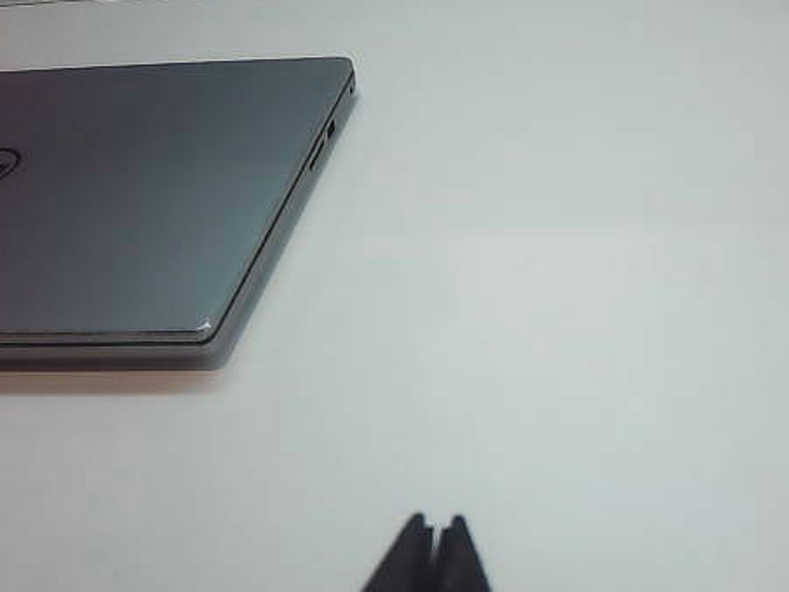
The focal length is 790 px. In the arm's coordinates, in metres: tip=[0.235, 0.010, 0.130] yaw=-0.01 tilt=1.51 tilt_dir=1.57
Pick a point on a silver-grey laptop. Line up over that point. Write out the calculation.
Silver-grey laptop: at (122, 199)
Going straight down, the gripper lands: below the picture
Offset right in the picture ~ -0.179 m
Offset up in the picture ~ 0.242 m
Picture right, in the arm's axes = (cos(yaw), sin(yaw)) = (cos(-0.01), sin(-0.01)) = (1.000, -0.010)
Picture up, in the arm's axes = (-sin(yaw), cos(yaw)) = (0.010, 1.000)
Move = offset right * picture right + offset up * picture up = -0.179 * (1.000, -0.010) + 0.242 * (0.010, 1.000) = (-0.177, 0.244) m
New position = tip + move = (0.235, 0.010) + (-0.177, 0.244) = (0.058, 0.254) m
Length of the move = sqrt((-0.177)**2 + 0.244**2) = 0.301 m
Lined up already (within 0.02 m)? 0.301 >= 0.02, so no
